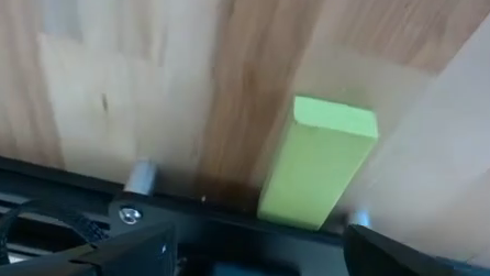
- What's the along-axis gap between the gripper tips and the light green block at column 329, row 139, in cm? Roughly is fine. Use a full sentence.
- Along the tool axis, the light green block at column 329, row 139 sits beyond the tool tip by 3 cm.
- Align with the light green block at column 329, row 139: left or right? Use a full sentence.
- Measured against the claw, the light green block at column 329, row 139 lies right.
